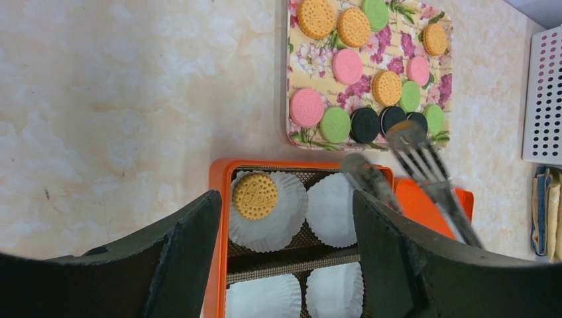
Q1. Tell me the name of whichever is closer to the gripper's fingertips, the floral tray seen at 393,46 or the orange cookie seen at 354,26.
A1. the orange cookie

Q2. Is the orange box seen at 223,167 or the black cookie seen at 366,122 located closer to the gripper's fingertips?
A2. the orange box

